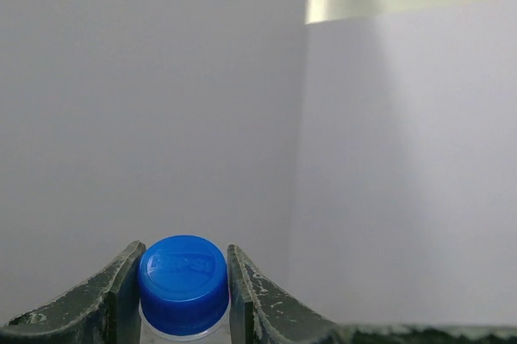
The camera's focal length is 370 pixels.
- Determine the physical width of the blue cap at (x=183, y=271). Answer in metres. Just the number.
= 0.028
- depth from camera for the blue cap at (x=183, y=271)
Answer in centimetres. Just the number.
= 12.4
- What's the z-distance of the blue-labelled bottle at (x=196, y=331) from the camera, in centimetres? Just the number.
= 12.3
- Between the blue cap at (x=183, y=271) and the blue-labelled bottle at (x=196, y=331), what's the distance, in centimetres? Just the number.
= 2.0
